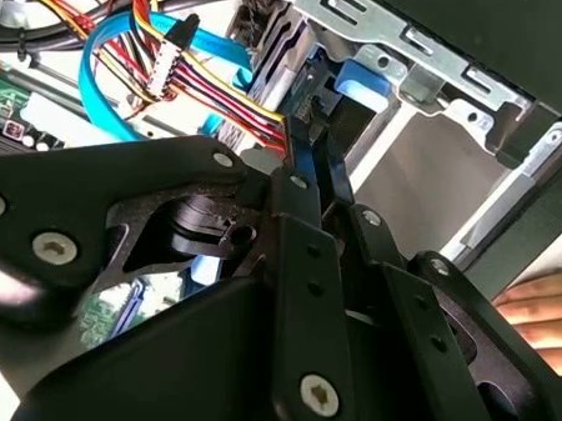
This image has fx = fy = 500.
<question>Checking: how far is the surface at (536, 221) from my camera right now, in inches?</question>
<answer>6 in</answer>
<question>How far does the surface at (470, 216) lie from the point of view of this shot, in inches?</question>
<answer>7 in</answer>
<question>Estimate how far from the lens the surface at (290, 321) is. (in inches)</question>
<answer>3 in</answer>
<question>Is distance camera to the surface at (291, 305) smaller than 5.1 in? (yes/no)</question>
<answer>yes</answer>
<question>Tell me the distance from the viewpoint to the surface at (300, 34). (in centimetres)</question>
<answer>19 cm</answer>
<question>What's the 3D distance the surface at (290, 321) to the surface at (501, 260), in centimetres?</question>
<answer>12 cm</answer>
